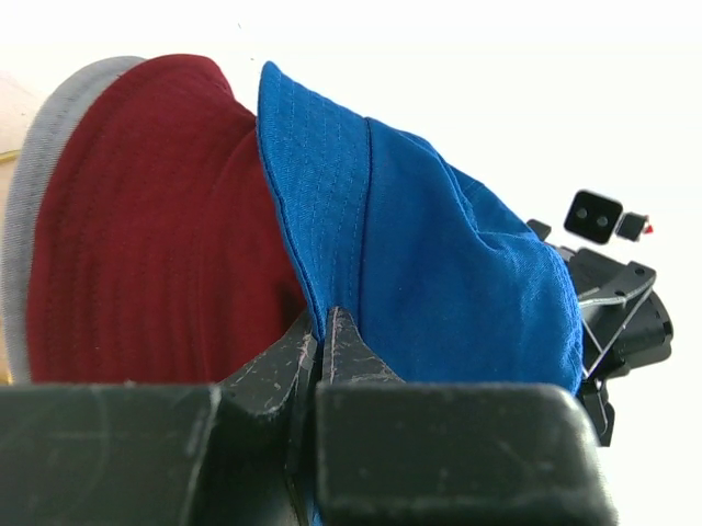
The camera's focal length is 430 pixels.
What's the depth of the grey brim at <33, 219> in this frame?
About 0.155 metres.
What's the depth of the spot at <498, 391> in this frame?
About 0.034 metres.
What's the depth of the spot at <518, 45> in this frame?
About 0.639 metres.
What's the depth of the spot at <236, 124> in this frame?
About 0.190 metres.
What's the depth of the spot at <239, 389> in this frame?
About 0.077 metres.
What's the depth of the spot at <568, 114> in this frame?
About 0.826 metres.
